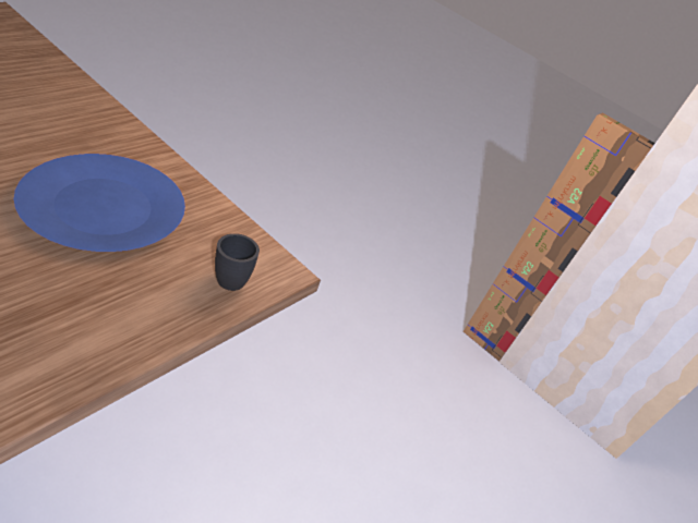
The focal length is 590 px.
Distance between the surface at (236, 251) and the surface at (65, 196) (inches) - 11.1 inches
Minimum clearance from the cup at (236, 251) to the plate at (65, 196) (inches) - 3.5 inches
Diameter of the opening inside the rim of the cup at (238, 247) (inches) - 2.0 inches
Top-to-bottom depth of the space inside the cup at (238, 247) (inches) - 2.3 inches
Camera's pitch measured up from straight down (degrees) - 51°
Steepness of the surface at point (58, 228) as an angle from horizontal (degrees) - 16°
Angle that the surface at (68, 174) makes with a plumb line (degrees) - 73°
